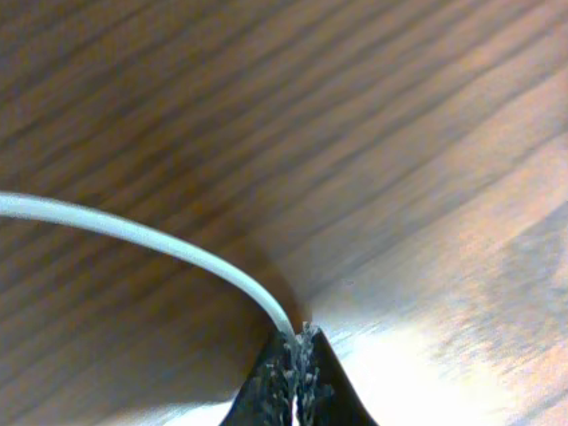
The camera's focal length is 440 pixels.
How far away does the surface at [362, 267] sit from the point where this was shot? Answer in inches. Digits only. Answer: 3.8
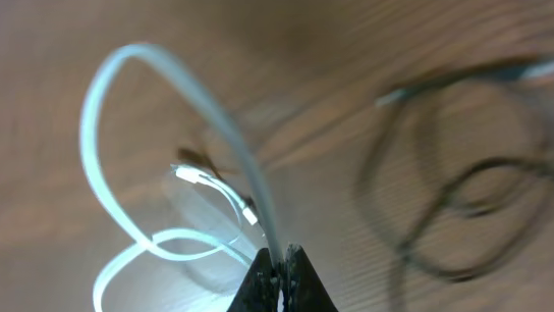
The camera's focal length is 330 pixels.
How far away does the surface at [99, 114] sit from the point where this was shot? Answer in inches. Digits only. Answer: 11.1
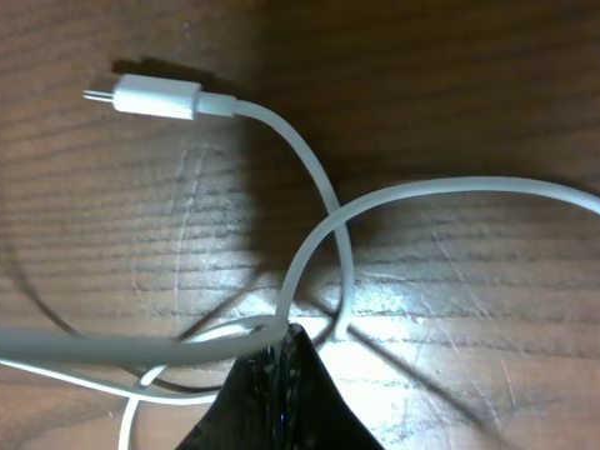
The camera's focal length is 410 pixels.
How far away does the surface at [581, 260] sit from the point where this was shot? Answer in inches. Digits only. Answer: 3.7
